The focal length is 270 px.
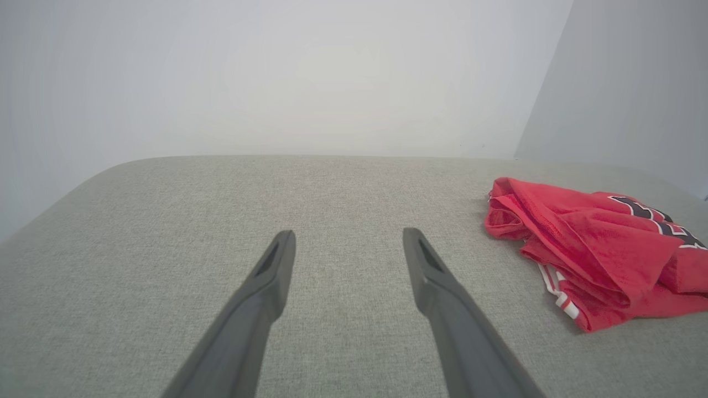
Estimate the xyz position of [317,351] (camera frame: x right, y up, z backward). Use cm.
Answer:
(-2.7, -12.0, -19.7)

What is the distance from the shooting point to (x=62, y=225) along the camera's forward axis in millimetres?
310

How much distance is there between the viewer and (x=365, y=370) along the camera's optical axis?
0.189 meters

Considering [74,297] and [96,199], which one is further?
[96,199]

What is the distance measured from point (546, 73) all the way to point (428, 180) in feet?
1.720

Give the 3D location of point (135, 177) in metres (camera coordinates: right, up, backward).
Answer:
(-0.337, 0.017, -0.409)

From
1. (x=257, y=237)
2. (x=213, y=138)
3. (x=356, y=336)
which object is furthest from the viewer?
(x=213, y=138)

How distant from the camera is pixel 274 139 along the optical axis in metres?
0.664

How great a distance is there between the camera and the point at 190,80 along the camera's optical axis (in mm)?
573

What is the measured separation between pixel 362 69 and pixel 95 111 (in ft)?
1.958

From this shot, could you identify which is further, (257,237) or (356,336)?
(257,237)

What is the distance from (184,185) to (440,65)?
570 millimetres

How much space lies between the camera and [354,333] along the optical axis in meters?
0.209

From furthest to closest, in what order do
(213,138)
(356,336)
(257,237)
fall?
1. (213,138)
2. (257,237)
3. (356,336)

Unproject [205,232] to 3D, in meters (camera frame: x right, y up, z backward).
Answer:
(-0.162, -0.048, -0.293)

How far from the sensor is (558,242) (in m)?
0.247

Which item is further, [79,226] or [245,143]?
[245,143]

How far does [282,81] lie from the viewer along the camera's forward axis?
23.58 inches

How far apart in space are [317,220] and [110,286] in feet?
0.652

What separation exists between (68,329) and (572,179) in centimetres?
64.5

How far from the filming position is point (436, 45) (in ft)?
1.952

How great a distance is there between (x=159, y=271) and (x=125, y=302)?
0.035m

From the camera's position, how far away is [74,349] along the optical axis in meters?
0.187
